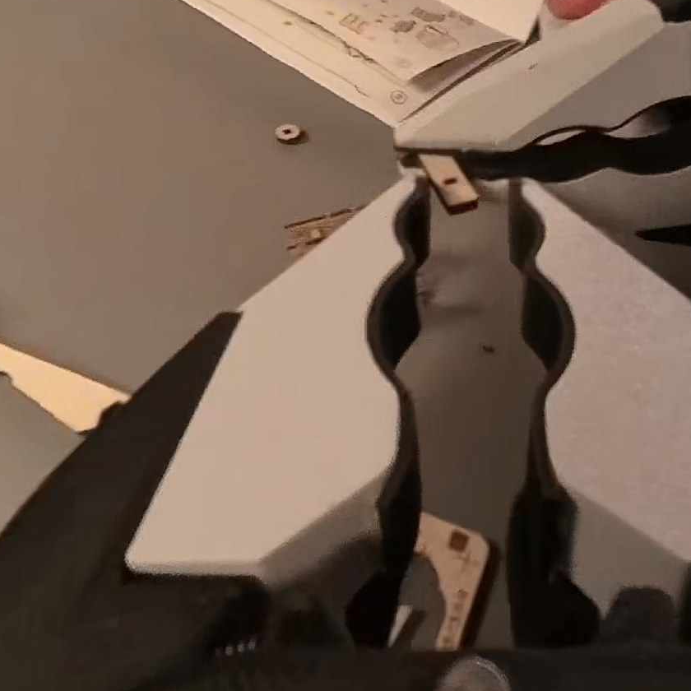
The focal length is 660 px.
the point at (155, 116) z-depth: 26.9 centimetres
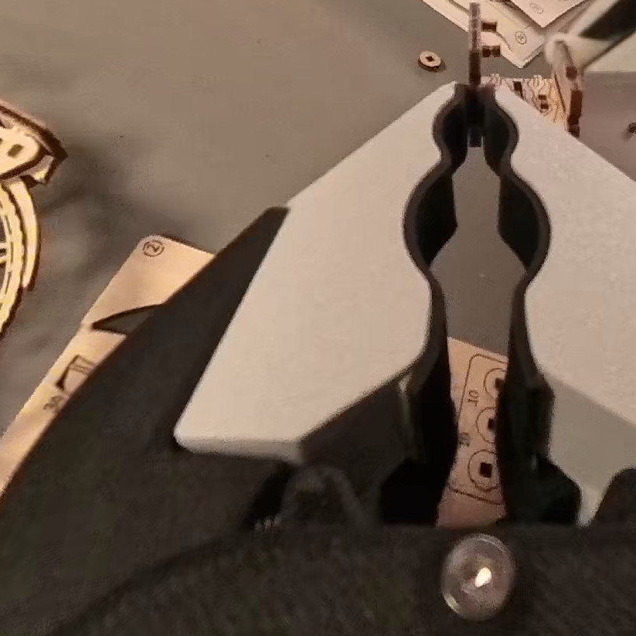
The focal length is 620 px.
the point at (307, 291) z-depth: 8.6 centimetres
